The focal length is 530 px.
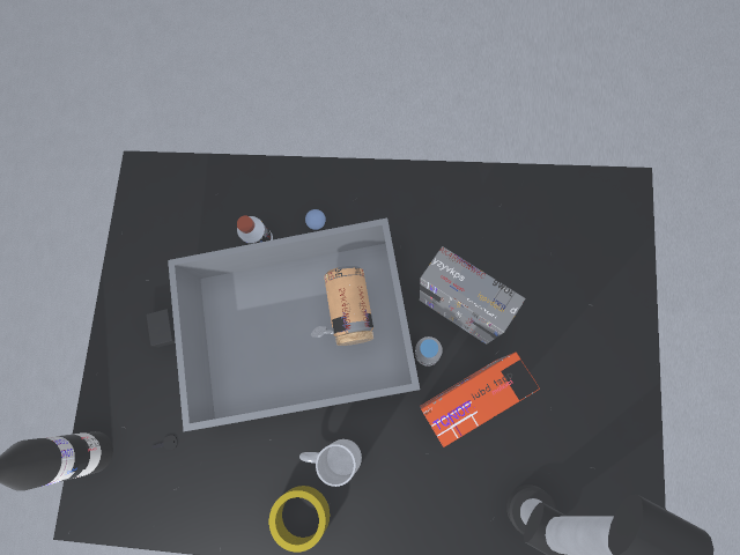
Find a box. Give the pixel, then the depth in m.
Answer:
[468, 296], 0.807 m

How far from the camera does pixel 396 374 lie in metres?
0.99

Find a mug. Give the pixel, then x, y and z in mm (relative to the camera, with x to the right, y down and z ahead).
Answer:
(335,461), at (-62, 335, 966)

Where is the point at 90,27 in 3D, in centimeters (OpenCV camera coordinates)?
(-116.4, -104.4, 221.5)

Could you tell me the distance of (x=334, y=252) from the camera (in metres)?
1.05

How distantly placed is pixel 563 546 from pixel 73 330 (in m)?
1.84

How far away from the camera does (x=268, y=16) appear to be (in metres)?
2.15

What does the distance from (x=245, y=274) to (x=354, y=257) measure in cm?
22.0

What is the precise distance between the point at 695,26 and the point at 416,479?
2016 mm

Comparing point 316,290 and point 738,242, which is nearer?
point 316,290

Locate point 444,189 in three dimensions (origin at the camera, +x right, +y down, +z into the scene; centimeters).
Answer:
(14.9, -17.7, 106.4)

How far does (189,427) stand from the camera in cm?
88.6

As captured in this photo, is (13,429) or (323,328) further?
(13,429)

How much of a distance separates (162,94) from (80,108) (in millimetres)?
341

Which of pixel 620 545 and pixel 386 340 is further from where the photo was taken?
pixel 386 340

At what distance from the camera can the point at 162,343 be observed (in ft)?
3.35

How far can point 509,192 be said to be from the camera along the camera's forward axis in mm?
1051

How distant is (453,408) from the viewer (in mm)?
774

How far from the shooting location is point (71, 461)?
0.89 m

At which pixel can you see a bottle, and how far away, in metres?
(428,350), 0.875 metres
